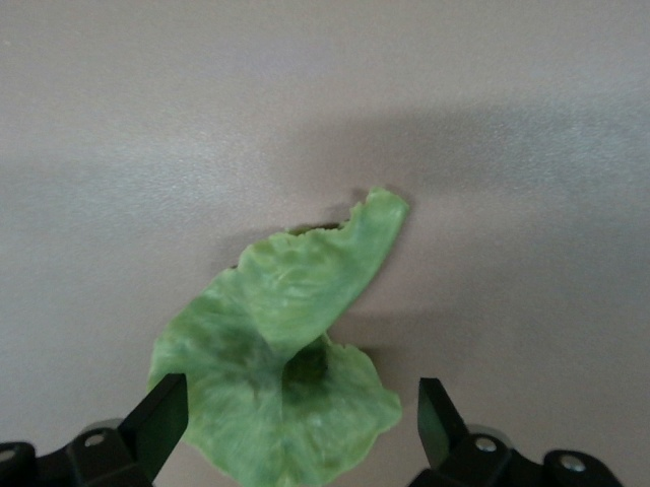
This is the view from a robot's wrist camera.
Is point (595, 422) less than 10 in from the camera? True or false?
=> true
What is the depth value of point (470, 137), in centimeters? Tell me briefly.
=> From the lens, point (470, 137) is about 15.3 cm away.
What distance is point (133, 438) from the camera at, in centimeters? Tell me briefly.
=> Looking through the camera, point (133, 438) is about 11.5 cm away.
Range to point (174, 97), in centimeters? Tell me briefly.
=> Point (174, 97) sits 15.6 cm from the camera.
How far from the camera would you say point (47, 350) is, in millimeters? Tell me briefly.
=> Seen from the camera, point (47, 350) lies at a depth of 180 mm.
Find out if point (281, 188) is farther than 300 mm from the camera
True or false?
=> false
